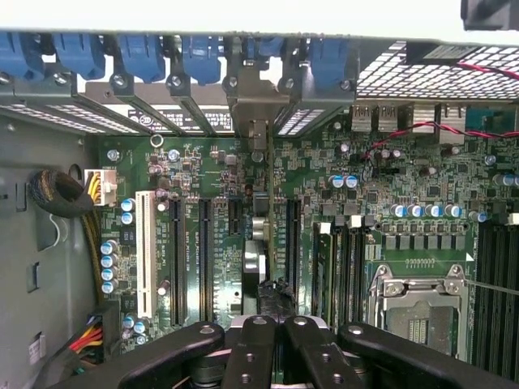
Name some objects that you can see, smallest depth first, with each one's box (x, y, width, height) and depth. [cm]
1. blue plastic clip: [0, 32, 45, 49], 10.0 cm
2. blue plastic clip: [53, 33, 52, 47], 10.1 cm
3. blue plastic clip: [118, 35, 47, 48], 10.1 cm
4. blue plastic clip: [182, 36, 39, 50], 10.3 cm
5. blue plastic clip: [309, 38, 39, 51], 10.4 cm
6. blue plastic clip: [259, 37, 25, 21], 10.7 cm
7. white power connector: [84, 169, 34, 37], 20.5 cm
8. white expansion slot: [135, 191, 22, 127], 21.6 cm
9. blue capacitor: [121, 212, 13, 13], 21.8 cm
10. blue capacitor: [101, 279, 17, 15], 21.9 cm
11. blue capacitor: [101, 240, 17, 15], 21.9 cm
12. blue capacitor: [344, 175, 14, 14], 22.0 cm
13. blue capacitor: [122, 314, 14, 15], 22.2 cm
14. black memory slot: [285, 199, 16, 100], 22.4 cm
15. green motherboard: [100, 125, 419, 235], 22.7 cm
16. black memory slot: [169, 199, 18, 126], 22.8 cm
17. black memory slot: [199, 199, 15, 123], 22.9 cm

